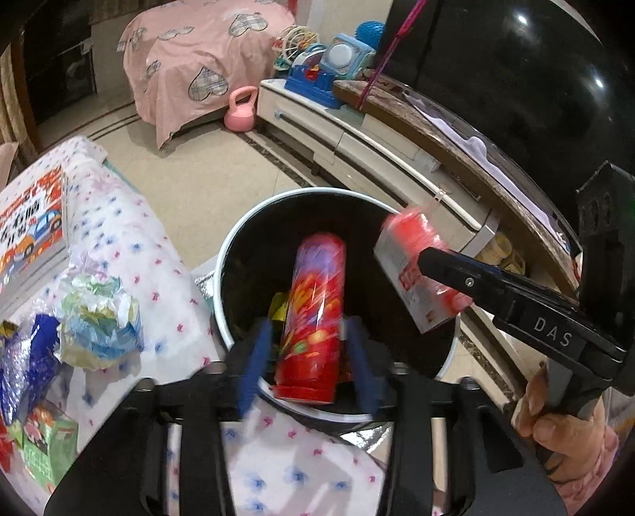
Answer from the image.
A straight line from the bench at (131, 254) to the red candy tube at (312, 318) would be 18 cm long.
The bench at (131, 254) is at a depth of 18 cm.
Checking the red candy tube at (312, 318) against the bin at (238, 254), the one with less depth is the red candy tube.
